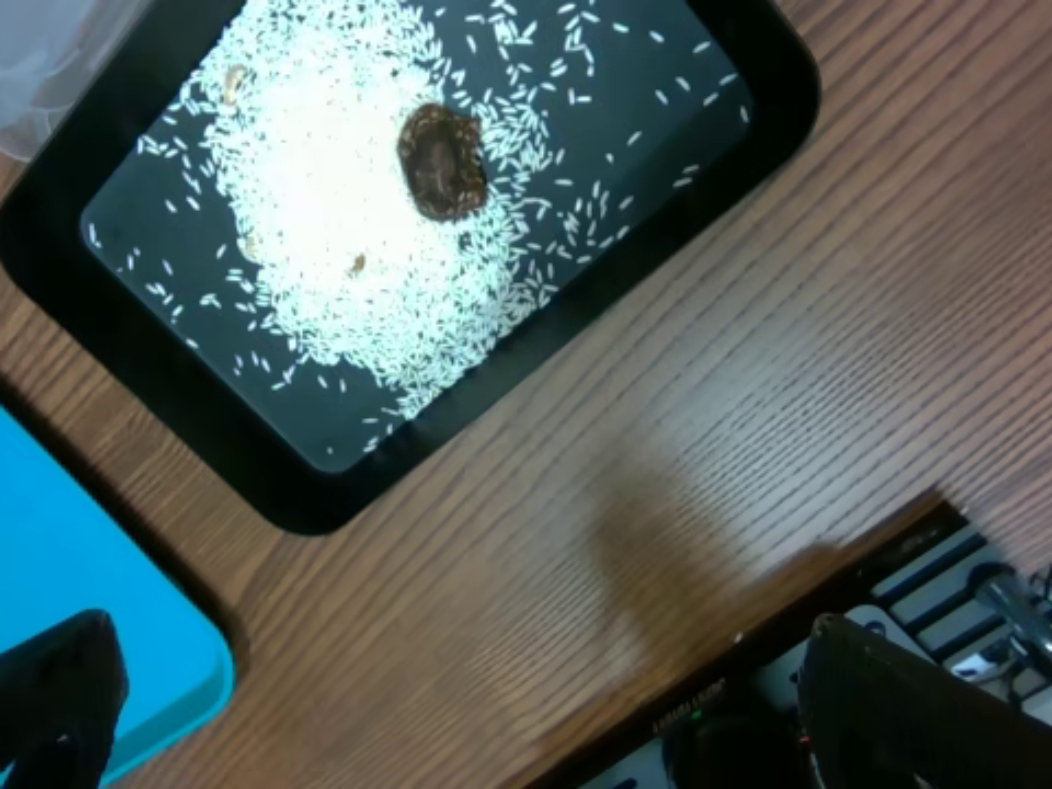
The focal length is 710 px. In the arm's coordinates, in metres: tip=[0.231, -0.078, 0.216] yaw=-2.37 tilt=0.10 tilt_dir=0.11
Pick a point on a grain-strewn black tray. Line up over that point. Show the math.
Grain-strewn black tray: pixel (296, 441)
Going straight down, the gripper lands at: (505, 286)
Gap right in the image ≈ -0.097 m
Gap up in the image ≈ -0.078 m
Image right, in the arm's axes = (cos(yaw), sin(yaw)) = (cos(-2.37), sin(-2.37)) = (-0.717, -0.697)
Image up, in the arm's axes = (-sin(yaw), cos(yaw)) = (0.697, -0.717)
Move = gap right · image right + gap up · image up = -0.097 · (-0.717, -0.697) + (-0.078) · (0.697, -0.717) = (0.015, 0.124) m
New position = tip + move = (0.231, -0.078) + (0.015, 0.124) = (0.246, 0.046) m
Distance to move = √(0.015² + 0.124²) = 0.125 m
Lined up to begin with (within 0.02 m)? 0.125 ≥ 0.02, so no
